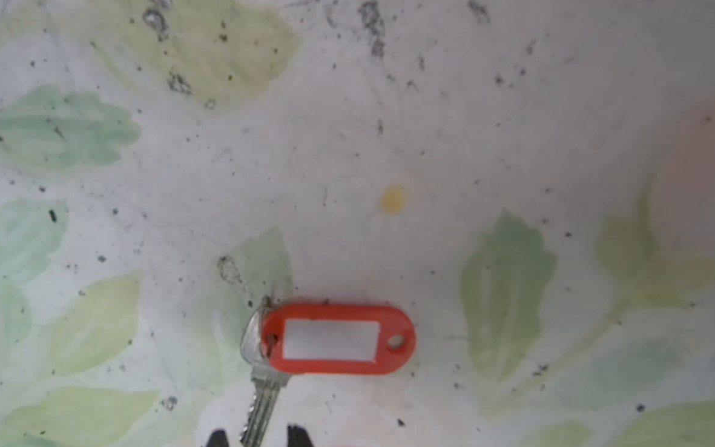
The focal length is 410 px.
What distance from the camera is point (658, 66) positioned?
0.127 metres

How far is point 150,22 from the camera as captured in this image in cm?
9.4

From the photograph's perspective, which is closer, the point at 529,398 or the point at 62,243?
the point at 62,243

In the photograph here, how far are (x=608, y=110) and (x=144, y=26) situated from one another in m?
0.124

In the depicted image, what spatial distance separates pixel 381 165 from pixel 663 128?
0.246ft

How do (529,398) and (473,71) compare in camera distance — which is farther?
(529,398)

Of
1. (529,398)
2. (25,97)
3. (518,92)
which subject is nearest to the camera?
(25,97)

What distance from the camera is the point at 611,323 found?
14.9 centimetres

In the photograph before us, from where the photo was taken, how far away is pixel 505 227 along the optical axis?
132 millimetres

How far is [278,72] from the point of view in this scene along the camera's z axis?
0.344ft

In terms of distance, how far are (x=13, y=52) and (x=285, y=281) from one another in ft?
0.313

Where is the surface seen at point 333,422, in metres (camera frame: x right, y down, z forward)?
(-0.009, 0.063, 0.141)

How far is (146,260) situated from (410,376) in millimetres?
91

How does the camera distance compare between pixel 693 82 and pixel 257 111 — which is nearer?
pixel 257 111

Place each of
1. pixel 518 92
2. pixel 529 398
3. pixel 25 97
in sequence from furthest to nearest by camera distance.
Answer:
pixel 529 398, pixel 518 92, pixel 25 97

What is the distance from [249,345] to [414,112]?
0.267 feet

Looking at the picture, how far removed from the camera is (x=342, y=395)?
13.9 cm

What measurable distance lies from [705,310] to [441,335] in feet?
0.258

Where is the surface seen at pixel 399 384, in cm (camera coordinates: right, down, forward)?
(1.2, 4.9, 14.1)

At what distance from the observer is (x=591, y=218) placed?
0.136 metres

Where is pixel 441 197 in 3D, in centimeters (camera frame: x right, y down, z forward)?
(2.2, -0.7, 12.5)

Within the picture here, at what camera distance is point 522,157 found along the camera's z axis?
0.127m

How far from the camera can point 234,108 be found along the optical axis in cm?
10.5
